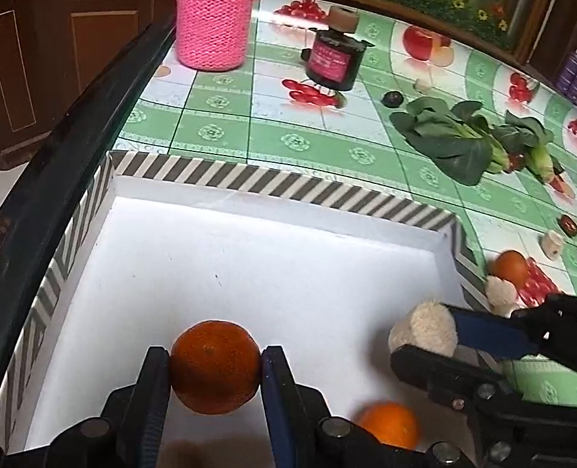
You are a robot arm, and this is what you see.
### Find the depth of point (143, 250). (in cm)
approx. 19.3 cm

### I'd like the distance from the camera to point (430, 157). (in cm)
approx. 34.2 cm

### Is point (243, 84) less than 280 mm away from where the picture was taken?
no

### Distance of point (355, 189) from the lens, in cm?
approx. 21.8 cm

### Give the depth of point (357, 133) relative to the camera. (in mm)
approx. 337 mm

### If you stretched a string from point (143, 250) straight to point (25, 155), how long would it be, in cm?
approx. 140.4 cm

